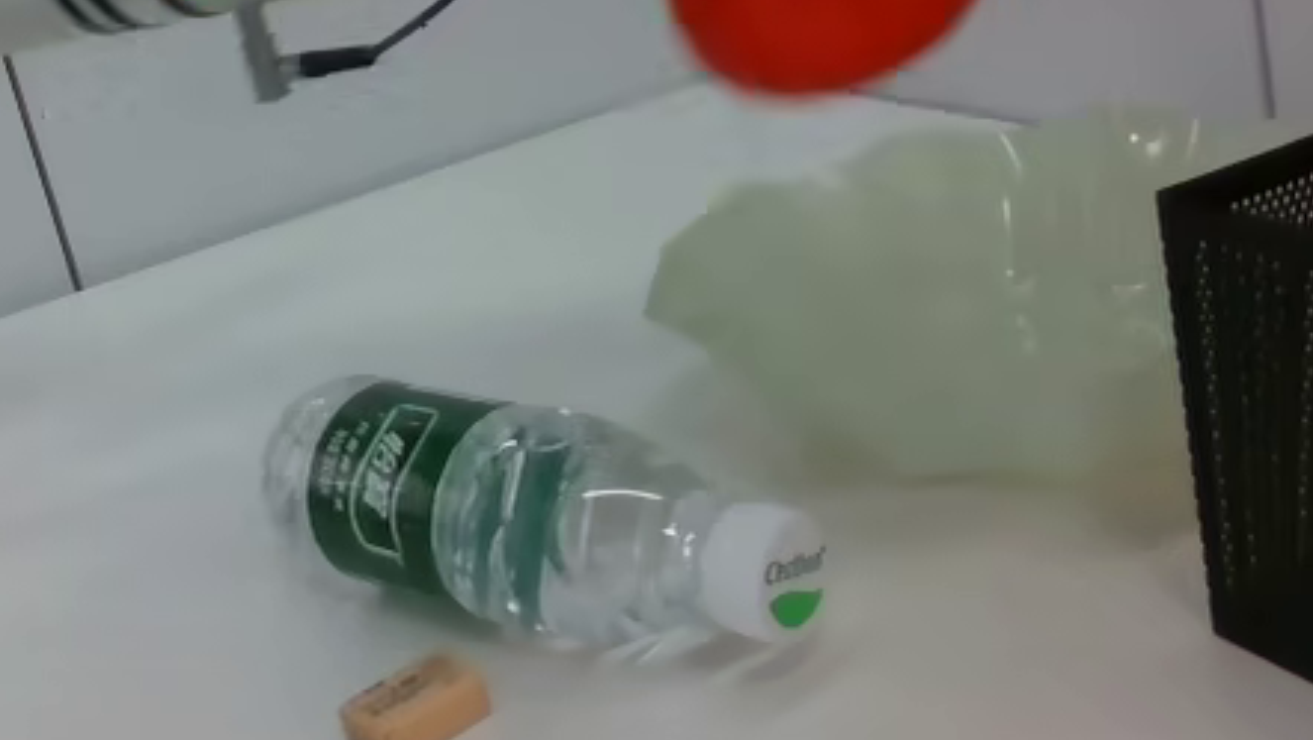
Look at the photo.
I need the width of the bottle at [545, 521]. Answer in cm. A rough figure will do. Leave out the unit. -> 6
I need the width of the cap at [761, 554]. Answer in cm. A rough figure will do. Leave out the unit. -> 3
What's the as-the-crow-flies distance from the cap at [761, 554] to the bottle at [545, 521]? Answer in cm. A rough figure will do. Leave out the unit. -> 6
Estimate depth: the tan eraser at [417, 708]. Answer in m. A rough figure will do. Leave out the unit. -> 0.45
